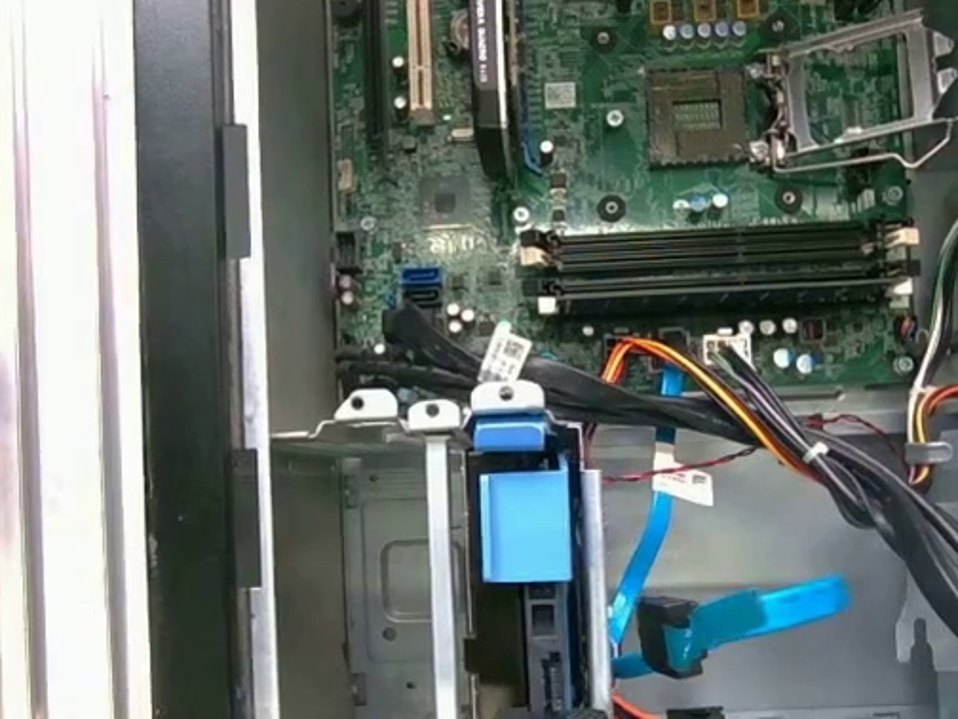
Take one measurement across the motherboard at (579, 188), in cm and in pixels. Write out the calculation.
Physical size ~ 24.2 cm
Edge pixels: (335, 188), (907, 188)
Size in pixels = 907 - 335 = 572 px
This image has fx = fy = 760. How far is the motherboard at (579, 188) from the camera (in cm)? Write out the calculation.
Depth = focal length * physical size / size in pixels = 760 * 24.2 / 572 = 32.2 cm
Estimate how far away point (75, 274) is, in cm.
35.4
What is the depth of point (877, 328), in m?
0.31
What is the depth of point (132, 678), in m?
0.35
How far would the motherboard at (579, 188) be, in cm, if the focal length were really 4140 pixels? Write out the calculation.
Depth = focal length * physical size / size in pixels = 4140 * 24.2 / 572 = 175.2 cm
